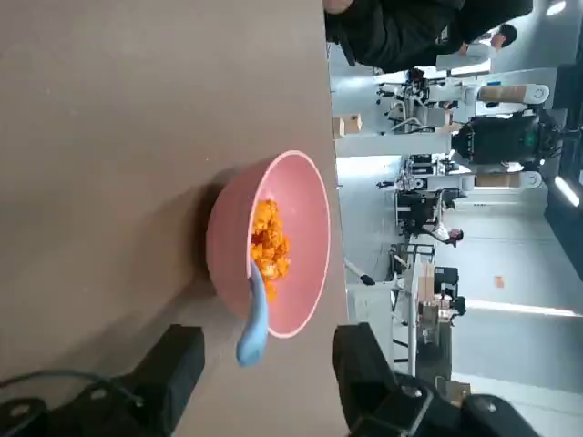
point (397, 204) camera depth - 6.73 metres
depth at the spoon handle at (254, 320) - 0.16 metres
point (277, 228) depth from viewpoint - 0.30 metres
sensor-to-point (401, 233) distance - 6.89 metres
